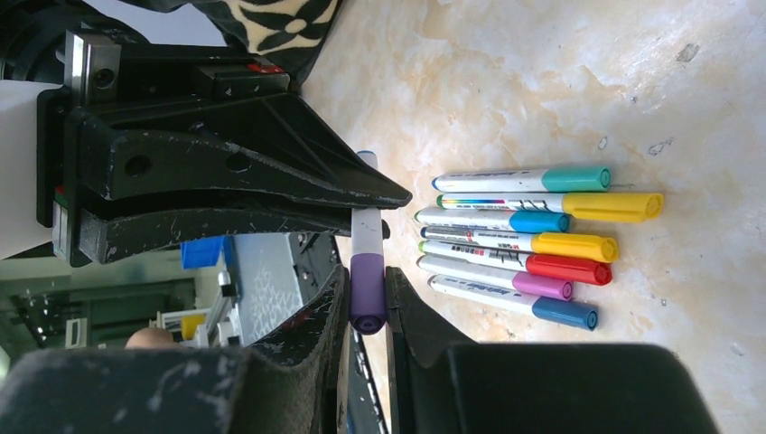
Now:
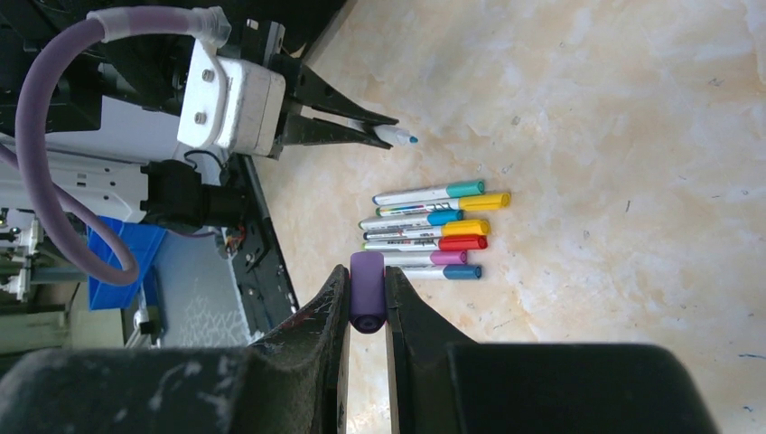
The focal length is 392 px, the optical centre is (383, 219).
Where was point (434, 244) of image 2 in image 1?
[520, 262]
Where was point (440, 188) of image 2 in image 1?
[531, 176]
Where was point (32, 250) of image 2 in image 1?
hidden
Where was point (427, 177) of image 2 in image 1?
[512, 154]
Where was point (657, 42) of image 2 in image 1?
out of view
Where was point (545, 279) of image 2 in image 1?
[731, 363]
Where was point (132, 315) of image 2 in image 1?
[217, 275]
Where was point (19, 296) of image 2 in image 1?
hidden
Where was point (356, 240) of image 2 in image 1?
[413, 236]
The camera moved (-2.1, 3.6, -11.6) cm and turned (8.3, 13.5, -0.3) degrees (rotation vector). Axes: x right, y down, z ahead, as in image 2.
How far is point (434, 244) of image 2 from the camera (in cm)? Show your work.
Same point in image 1: (520, 262)
Lens distortion: small
Without the rotation = (520, 262) rotated by (-8.3, -13.5, 0.3) degrees = (424, 318)
Shift in y = 318 - 244 = 74 px
Pixels from centre = 318 - 219 = 99 px
Depth = (focal length * move down - pixels from centre * move ahead) / shift = (392 * 3.6 - 99 * (-11.6)) / 74 = (1411.2 - (-1148.4)) / 74 = 2559.6 / 74 = 34.6 cm
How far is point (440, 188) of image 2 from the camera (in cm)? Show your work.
Same point in image 1: (531, 176)
Lens distortion: small
Without the rotation = (531, 176) rotated by (-8.3, -13.5, 0.3) degrees = (432, 235)
Shift in y = 235 - 188 = 47 px
Pixels from centre = 235 - 219 = 16 px
Depth = (focal length * move down - pixels from centre * move ahead) / shift = (392 * 3.6 - 16 * (-11.6)) / 47 = (1411.2 - (-185.6)) / 47 = 1596.8 / 47 = 34.0 cm
